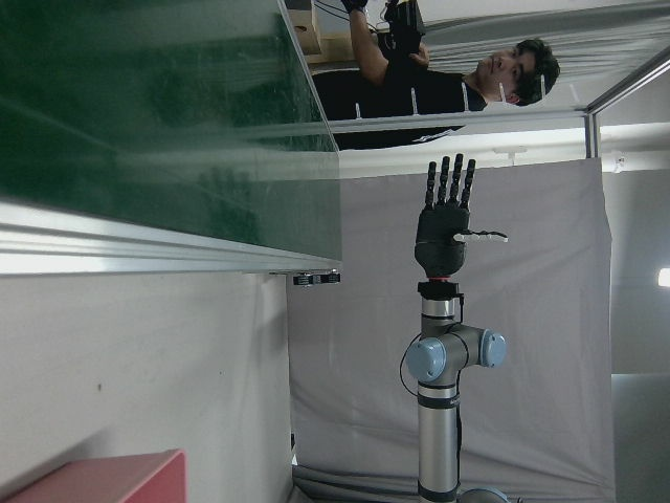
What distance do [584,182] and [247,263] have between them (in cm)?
132.3

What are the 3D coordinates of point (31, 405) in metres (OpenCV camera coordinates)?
(-0.258, 0.130, 0.407)

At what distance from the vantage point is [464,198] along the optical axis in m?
1.065

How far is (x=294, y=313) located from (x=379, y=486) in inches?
22.74

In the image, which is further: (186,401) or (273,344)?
(273,344)

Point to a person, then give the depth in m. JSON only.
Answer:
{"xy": [461, 80], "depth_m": 1.708}

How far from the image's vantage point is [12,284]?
391 mm

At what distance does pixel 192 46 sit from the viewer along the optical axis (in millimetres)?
251

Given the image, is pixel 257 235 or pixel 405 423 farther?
pixel 405 423

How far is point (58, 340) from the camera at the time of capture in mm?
443

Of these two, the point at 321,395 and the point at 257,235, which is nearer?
the point at 257,235

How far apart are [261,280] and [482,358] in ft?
1.773

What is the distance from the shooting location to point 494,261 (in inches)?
56.02

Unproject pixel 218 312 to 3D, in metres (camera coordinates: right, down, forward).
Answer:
(-0.212, 0.110, 0.867)

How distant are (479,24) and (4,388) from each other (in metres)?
2.523

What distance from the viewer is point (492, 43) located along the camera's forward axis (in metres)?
2.393

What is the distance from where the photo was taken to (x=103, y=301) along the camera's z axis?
51.7 centimetres

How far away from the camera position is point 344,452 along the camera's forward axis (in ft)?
4.860
